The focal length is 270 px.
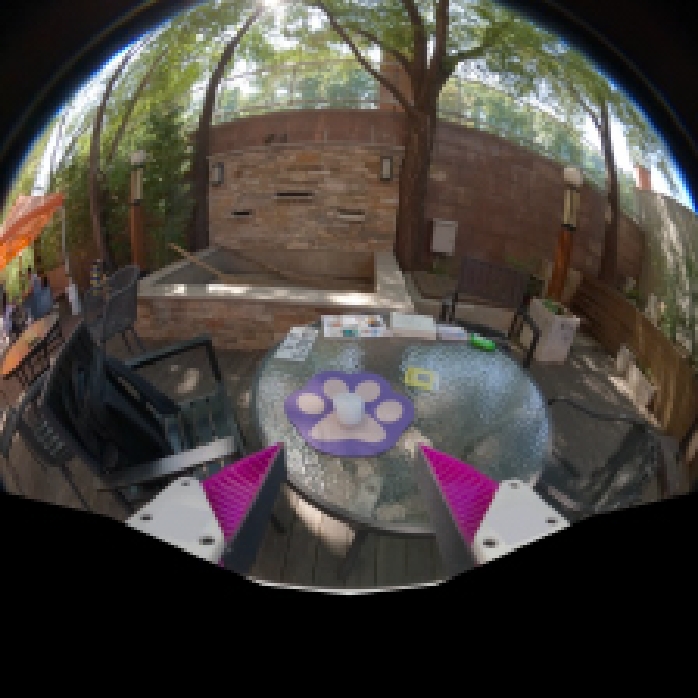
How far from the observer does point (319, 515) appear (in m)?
1.011

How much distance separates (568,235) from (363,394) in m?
2.989

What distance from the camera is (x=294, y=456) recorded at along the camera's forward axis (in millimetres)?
458

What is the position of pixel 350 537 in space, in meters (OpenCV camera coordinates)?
(0.005, 0.784, 0.929)

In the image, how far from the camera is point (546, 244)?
122.66 inches

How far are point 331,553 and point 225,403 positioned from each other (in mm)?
734

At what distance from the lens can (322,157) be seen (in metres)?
2.706

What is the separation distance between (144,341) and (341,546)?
2395 mm

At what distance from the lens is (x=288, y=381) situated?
2.086ft

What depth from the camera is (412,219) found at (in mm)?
2951

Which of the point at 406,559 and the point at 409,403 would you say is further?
the point at 406,559

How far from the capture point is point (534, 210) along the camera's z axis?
2.895 m

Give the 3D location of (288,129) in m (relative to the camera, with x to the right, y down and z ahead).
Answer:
(-0.811, -2.904, 2.656)

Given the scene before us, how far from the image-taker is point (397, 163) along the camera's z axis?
2.696 m

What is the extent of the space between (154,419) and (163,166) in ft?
10.675

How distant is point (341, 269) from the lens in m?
3.466

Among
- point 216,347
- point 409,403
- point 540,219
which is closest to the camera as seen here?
point 409,403

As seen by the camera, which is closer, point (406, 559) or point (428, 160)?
point (406, 559)

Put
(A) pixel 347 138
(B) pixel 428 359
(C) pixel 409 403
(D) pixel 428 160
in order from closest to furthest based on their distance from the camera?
1. (C) pixel 409 403
2. (B) pixel 428 359
3. (D) pixel 428 160
4. (A) pixel 347 138

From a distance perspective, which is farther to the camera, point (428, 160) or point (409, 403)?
point (428, 160)

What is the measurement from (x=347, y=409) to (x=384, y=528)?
0.235 metres

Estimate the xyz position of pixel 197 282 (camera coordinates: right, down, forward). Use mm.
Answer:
(-1834, -800, 2872)

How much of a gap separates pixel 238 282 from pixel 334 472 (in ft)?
10.214
